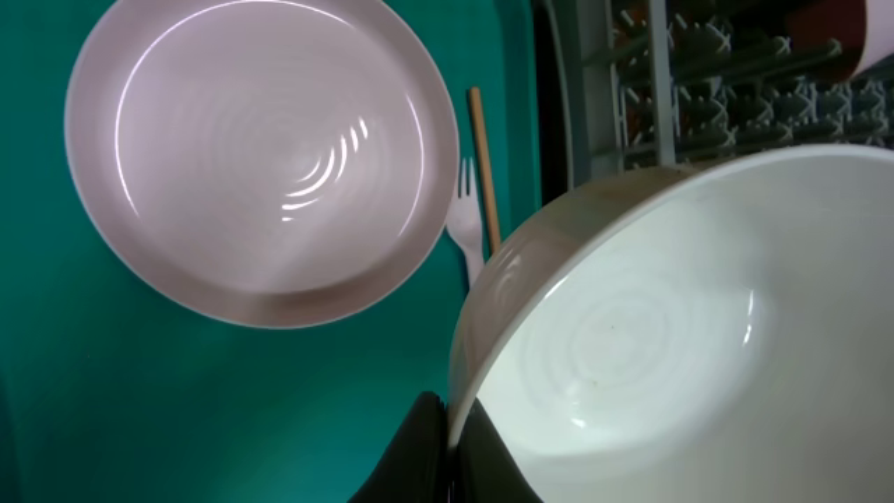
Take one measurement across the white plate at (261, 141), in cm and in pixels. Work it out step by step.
Real span ~ 18.5 cm
Edge pixels: (70, 163), (457, 163)
Apparent span = 457 - 70 = 387 px
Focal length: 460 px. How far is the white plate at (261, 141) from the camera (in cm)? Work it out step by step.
Depth = focal length * real span / apparent span = 460 * 18.5 / 387 = 22.0 cm
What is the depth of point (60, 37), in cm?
20.8
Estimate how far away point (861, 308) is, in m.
0.106
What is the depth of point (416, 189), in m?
0.273
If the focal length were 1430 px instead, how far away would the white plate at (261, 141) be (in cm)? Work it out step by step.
Depth = focal length * real span / apparent span = 1430 * 18.5 / 387 = 68.4 cm
